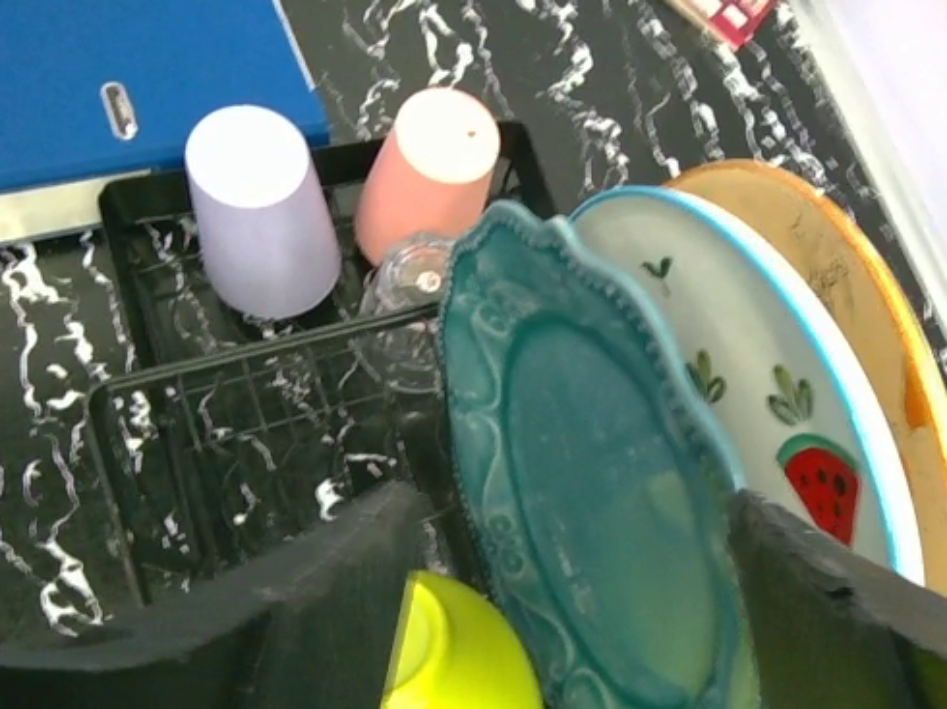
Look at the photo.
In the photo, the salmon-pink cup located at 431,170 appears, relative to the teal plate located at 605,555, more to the left.
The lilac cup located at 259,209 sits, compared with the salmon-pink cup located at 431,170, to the left in the photo.
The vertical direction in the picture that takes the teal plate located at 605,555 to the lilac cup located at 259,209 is up.
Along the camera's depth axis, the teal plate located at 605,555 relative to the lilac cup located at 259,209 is closer.
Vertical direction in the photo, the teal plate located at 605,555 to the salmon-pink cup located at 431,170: up.
